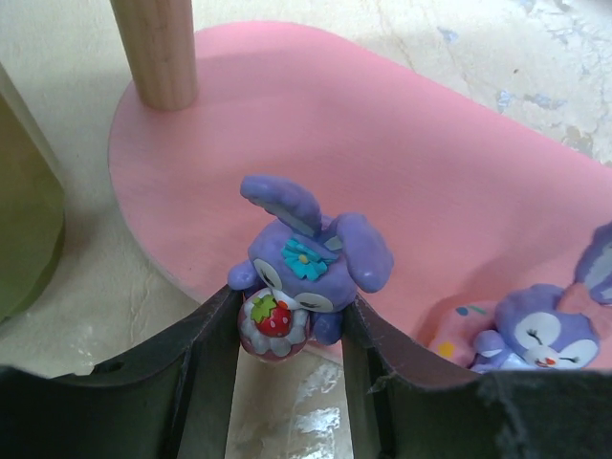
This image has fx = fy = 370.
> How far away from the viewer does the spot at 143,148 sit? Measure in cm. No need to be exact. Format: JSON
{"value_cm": 17}
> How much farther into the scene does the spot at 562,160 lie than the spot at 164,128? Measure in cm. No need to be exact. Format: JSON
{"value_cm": 5}
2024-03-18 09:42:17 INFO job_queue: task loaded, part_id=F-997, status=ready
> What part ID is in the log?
The part ID in the log is F-997.
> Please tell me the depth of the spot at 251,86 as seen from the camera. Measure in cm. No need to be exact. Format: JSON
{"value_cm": 20}
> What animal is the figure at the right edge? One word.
Rabbit
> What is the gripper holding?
The gripper is holding a small purple bunny figurine with a blue flower and a strawberry decoration.
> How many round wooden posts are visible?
Just one
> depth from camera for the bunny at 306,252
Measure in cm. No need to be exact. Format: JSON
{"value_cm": 10}
